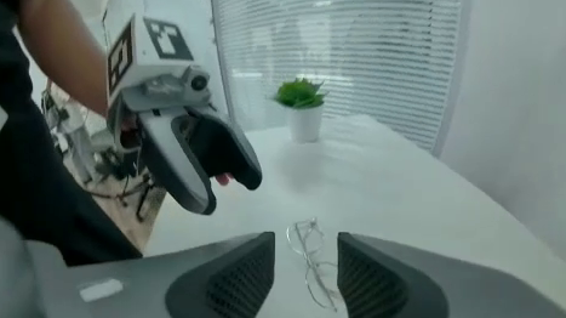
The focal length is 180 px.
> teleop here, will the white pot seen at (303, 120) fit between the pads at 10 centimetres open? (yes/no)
Yes.
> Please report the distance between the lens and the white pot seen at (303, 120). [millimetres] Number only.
449
